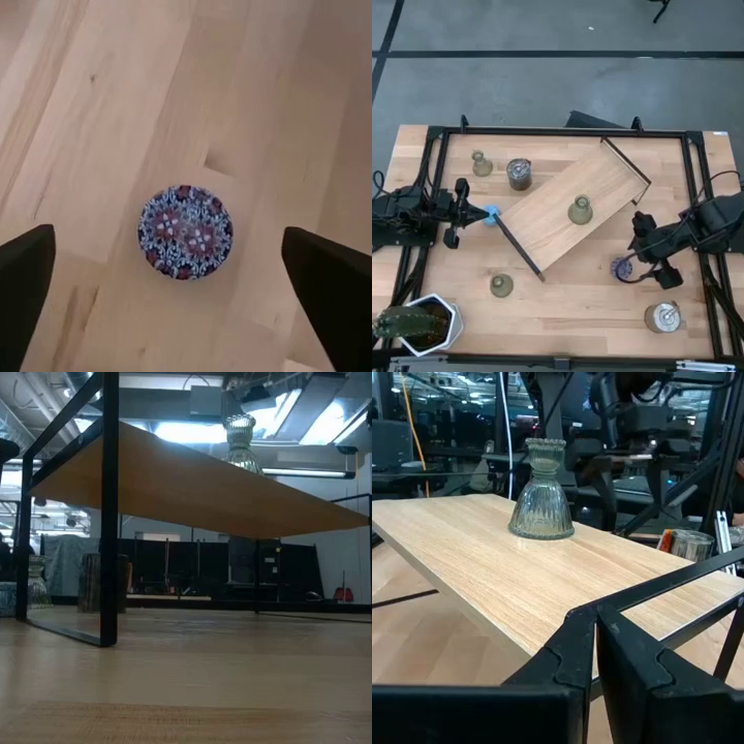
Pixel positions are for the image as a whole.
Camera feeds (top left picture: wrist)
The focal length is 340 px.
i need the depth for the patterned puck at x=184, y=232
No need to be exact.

22cm

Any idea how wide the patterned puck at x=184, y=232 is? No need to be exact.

6cm

